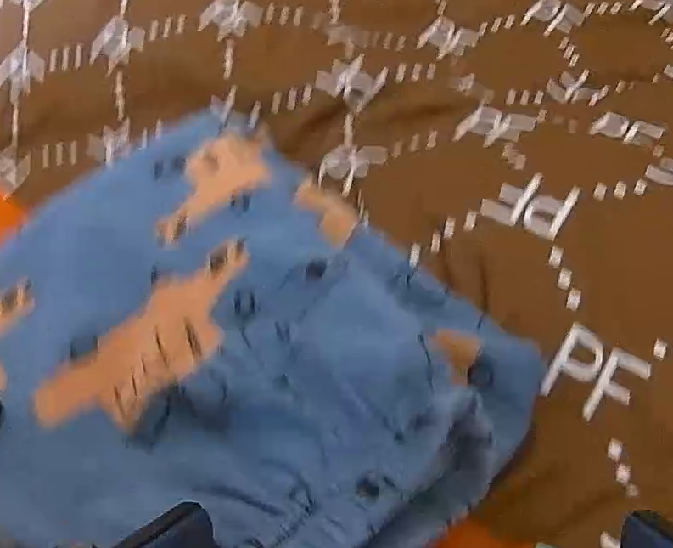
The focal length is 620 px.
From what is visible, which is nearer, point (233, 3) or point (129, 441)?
point (129, 441)

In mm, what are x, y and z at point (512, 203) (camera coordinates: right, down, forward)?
(69, -29, 244)

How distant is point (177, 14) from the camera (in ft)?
1.227

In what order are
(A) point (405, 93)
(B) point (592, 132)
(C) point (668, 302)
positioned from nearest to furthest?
(C) point (668, 302)
(B) point (592, 132)
(A) point (405, 93)

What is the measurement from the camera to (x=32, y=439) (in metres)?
0.188

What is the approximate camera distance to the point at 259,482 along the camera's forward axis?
16.7 centimetres

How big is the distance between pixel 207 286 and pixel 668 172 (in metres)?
0.193

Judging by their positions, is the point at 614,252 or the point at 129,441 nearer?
the point at 129,441

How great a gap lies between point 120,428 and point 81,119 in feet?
0.788

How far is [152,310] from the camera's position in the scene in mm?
219

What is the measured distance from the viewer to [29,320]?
0.723 ft

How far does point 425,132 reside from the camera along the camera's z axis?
30.8 centimetres

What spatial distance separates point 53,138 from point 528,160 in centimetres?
27.2

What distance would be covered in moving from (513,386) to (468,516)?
4.4 cm

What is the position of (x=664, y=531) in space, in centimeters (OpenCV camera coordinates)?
(5.9, 4.6, 9.8)

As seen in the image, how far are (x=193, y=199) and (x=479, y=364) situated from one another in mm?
134

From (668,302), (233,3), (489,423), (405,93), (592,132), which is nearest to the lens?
(489,423)

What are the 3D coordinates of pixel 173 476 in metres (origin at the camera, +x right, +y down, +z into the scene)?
(-0.049, 0.058, 0.176)

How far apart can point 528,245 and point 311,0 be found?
0.266 metres

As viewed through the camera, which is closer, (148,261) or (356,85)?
(148,261)

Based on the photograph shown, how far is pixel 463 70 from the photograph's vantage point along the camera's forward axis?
1.219 ft

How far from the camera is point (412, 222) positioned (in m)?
0.259

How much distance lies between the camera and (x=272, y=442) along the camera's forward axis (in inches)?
6.98
